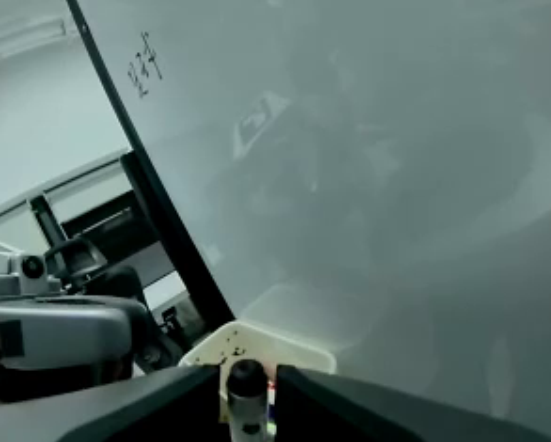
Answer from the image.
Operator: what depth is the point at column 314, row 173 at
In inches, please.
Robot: 4.1
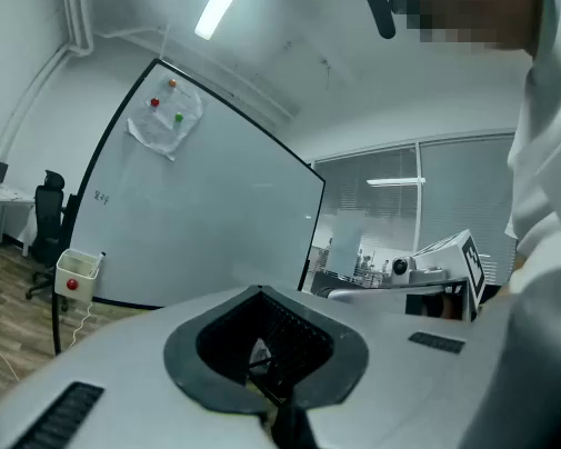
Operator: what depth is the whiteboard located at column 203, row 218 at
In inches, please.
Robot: 24.1
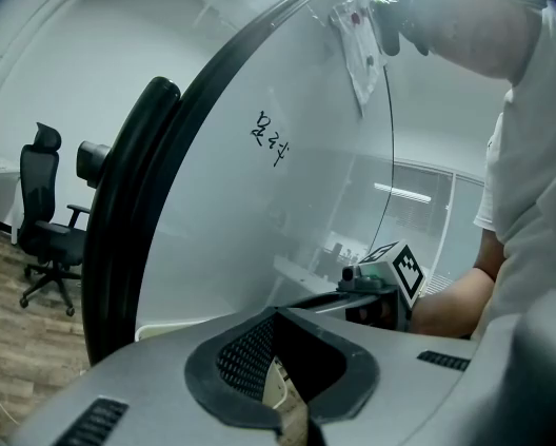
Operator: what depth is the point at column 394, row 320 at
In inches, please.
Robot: 5.4
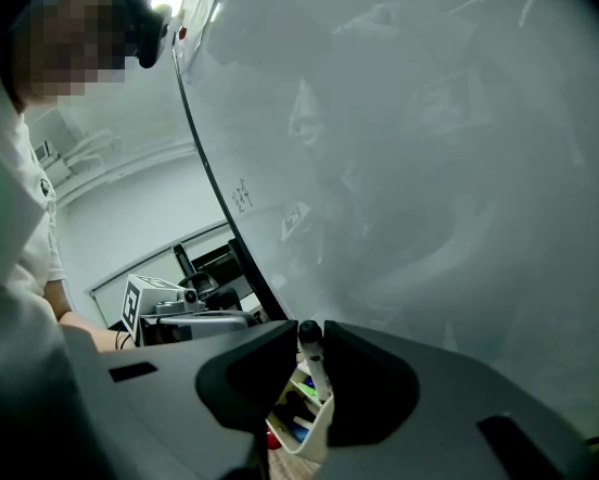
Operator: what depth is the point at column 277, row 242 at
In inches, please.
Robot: 5.9
